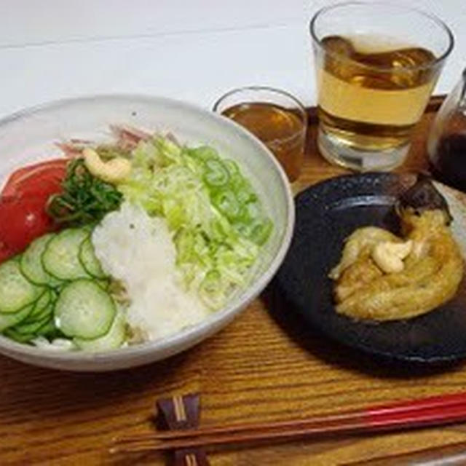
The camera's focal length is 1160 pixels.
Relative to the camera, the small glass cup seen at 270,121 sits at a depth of 82 centimetres.
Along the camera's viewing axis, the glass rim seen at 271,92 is 83 centimetres out.
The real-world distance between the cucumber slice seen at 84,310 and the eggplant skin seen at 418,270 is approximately 21 centimetres.
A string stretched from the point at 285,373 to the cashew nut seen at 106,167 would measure 17 centimetres.
